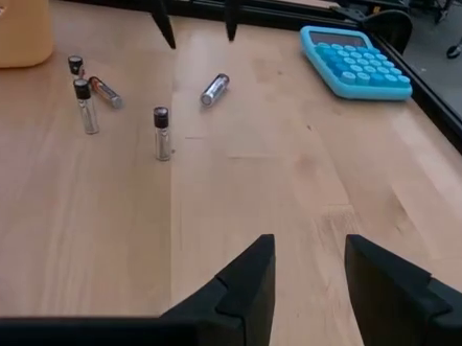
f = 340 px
**Is the small dark cylindrical battery near (99, 87) in the direction the gripper goes when it moves right in the camera image?**
no

**In the camera's view, would moving the gripper a little to the left bring it sideways nearer to the blue calculator?**
no

**Would rotating the camera to the right push the blue calculator further from the centre of view?**
no

